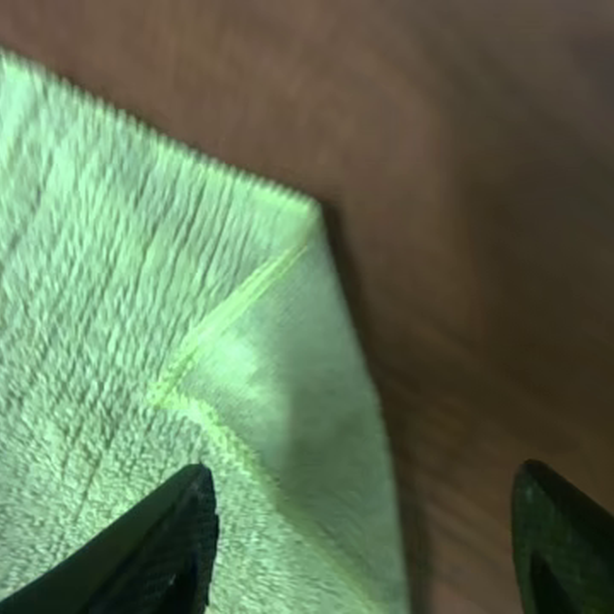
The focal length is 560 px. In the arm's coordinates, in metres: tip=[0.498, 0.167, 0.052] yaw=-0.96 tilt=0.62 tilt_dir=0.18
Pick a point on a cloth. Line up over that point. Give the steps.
Cloth: pixel (82, 323)
Spot straight below the gripper: (291, 457)
Error right in the picture ≈ -0.056 m
Error up in the picture ≈ 0.035 m
Picture right, in the arm's axes = (cos(yaw), sin(yaw)) = (cos(-0.96), sin(-0.96)) = (0.574, -0.819)
Picture up, in the arm's axes = (-sin(yaw), cos(yaw)) = (0.819, 0.574)
Move = error right * picture right + error up * picture up = -0.056 * (0.574, -0.819) + 0.035 * (0.819, 0.574) = (-0.003, 0.066) m
New position = tip + move = (0.498, 0.167) + (-0.003, 0.066) = (0.495, 0.233) m
Distance to move = sqrt((-0.003)^2 + 0.066^2) = 0.066 m
Lined up already (within 0.02 m)? 0.066 >= 0.02, so no
